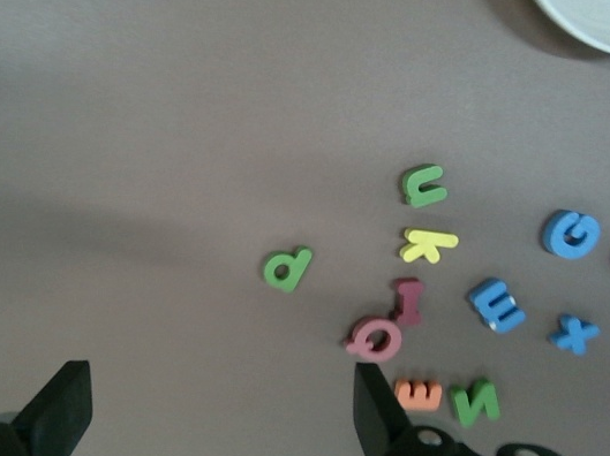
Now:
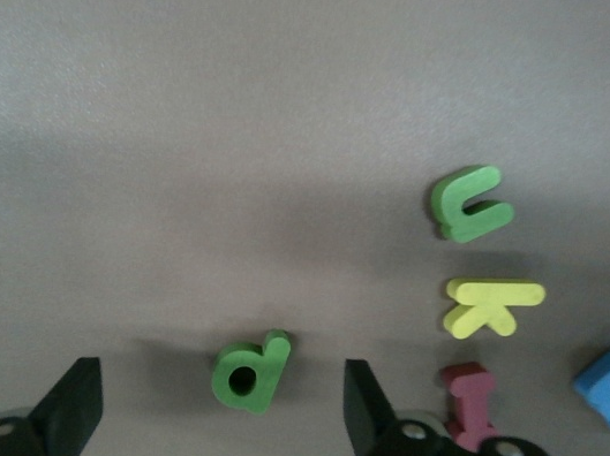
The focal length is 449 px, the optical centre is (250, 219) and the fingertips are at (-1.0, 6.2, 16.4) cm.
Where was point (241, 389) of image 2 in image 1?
[280, 276]
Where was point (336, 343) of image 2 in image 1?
[336, 257]
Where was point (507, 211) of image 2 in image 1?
[444, 192]
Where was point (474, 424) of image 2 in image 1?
[408, 311]
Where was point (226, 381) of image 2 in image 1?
[272, 270]
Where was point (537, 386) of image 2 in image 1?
[447, 293]
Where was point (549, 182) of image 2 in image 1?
[471, 178]
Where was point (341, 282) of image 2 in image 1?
[343, 223]
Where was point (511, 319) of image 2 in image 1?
[437, 254]
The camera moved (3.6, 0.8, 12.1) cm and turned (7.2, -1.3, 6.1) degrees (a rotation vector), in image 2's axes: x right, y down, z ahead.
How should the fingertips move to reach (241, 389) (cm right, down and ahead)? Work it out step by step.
Same point in image 1: (280, 276)
Lens distortion: small
Corrected for the turn = (280, 276) rotated by (-7.2, 1.3, -6.1) degrees = (300, 330)
Shift in x = 300 − 241 = 59 px
Pixels from centre = 300 − 250 = 50 px
Depth = (focal length × move right − pixels from centre × move ahead) ÷ shift = (449 × 3.6 − 50 × 12.1) ÷ 59 = (1616.4 − 605) ÷ 59 = 1011.4 ÷ 59 = 17.1 cm
Right of the camera = (x − centre x) × depth ÷ focal length = (241 − 250) × 17.1 ÷ 449 = -0.3 cm
Down from the camera = (y − centre y) × depth ÷ focal length = (389 − 219) × 17.1 ÷ 449 = 6.5 cm
Offset = (right, down, depth) − fingertips = (-0.3, 6.5, 17.1) − (-1.0, 6.2, 16.4) = (0.7, 0.3, 0.7) cm
Would closing now pinch that exact spot? maybe
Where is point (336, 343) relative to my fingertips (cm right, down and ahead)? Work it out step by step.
Same point in image 1: (336, 257)
Lens distortion: small
Corrected for the turn = (336, 257) rotated by (-7.2, 1.3, -6.1) degrees = (355, 305)
Shift in y = 305 − 343 = -38 px
Pixels from centre = 305 − 219 = 86 px
Depth = (focal length × move down − pixels from centre × move ahead) ÷ shift = (449 × 0.8 − 86 × 12.1) ÷ (-38) = (359.2 − 1040.6) ÷ (-38) = -681.4 ÷ (-38) = 17.9 cm
Right of the camera = (x − centre x) × depth ÷ focal length = (336 − 250) × 17.9 ÷ 449 = 3.4 cm
Down from the camera = (y − centre y) × depth ÷ focal length = (343 − 219) × 17.9 ÷ 449 = 4.9 cm
Offset = (right, down, depth) − fingertips = (3.4, 4.9, 17.9) − (-1.0, 6.2, 16.4) = (4.4, -1.3, 1.5) cm
Would closing now pinch that exact spot? no
